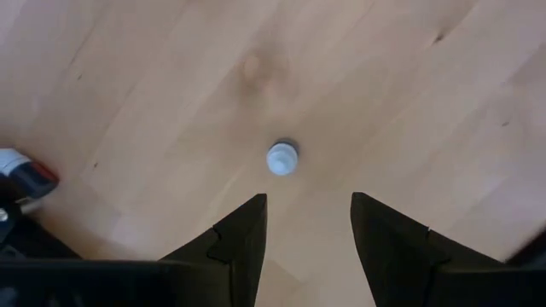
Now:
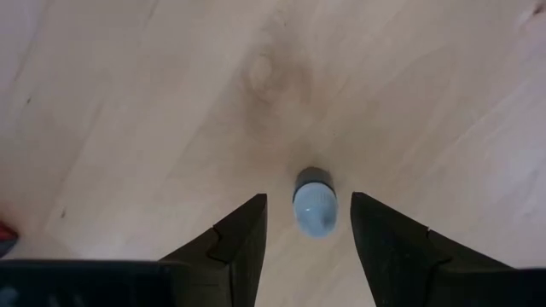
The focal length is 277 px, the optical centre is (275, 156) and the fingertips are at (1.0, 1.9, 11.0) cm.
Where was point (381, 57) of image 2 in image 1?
[337, 61]
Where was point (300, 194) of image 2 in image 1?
[273, 153]
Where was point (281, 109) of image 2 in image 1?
[265, 94]
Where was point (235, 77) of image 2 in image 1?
[233, 69]
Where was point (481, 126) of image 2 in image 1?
[406, 113]
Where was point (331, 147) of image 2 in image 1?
[299, 124]
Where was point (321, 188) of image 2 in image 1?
[288, 148]
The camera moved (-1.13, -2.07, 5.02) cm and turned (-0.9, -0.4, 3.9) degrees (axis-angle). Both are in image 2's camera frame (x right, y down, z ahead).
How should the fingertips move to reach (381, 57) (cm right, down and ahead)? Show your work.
In image 1: (337, 61)
Lens distortion: small
With the camera's turn undone = (337, 61) rotated by (0.9, 0.4, -3.9) degrees = (333, 52)
Shift in x = 333 - 381 = -48 px
Pixels from centre = 333 - 275 = 58 px
Depth = (focal length * move right - pixels from centre * move ahead) / shift = (277 * (-1.13) - 58 * 5.02) / (-48) = (-313.01 - 291.16) / (-48) = -604.17 / (-48) = 12.6 cm
Right of the camera = (x - centre x) * depth / focal length = (381 - 275) * 12.6 / 277 = 4.8 cm
Down from the camera = (y - centre y) * depth / focal length = (57 - 156) * 12.6 / 277 = -4.5 cm
Offset = (right, down, depth) - fingertips = (4.8, -4.5, 12.6) - (1.0, 1.9, 11.0) = (3.8, -6.4, 1.6) cm
Would closing now pinch that exact spot? no
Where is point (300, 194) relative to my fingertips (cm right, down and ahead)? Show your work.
In image 1: (273, 153)
Lens distortion: small
With the camera's turn undone = (273, 153) rotated by (0.9, 0.4, -3.9) degrees = (275, 149)
Shift in y = 149 - 194 = -45 px
Pixels from centre = 149 - 156 = -7 px
Depth = (focal length * move down - pixels from centre * move ahead) / shift = (277 * (-2.07) - (-7) * 5.02) / (-45) = (-573.39 - (-35.14)) / (-45) = -538.25 / (-45) = 12.0 cm
Right of the camera = (x - centre x) * depth / focal length = (300 - 275) * 12.0 / 277 = 1.1 cm
Down from the camera = (y - centre y) * depth / focal length = (194 - 156) * 12.0 / 277 = 1.6 cm
Offset = (right, down, depth) - fingertips = (1.1, 1.6, 12.0) - (1.0, 1.9, 11.0) = (0.1, -0.3, 1.0) cm
Would closing now pinch that exact spot? maybe
